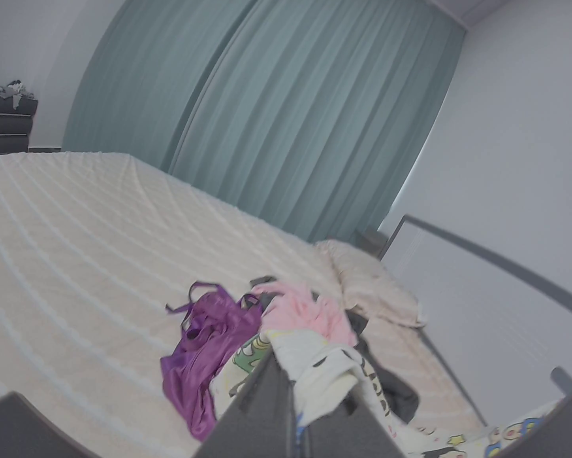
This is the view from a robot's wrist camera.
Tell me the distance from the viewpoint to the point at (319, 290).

Roughly 73 centimetres.

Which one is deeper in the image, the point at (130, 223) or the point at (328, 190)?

The point at (328, 190) is the more distant one.

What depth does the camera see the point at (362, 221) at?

Close to 165 centimetres.

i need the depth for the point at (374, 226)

164 centimetres or so.

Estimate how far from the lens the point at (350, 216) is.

It's 165 centimetres away.

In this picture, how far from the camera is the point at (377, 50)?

Close to 121 centimetres.

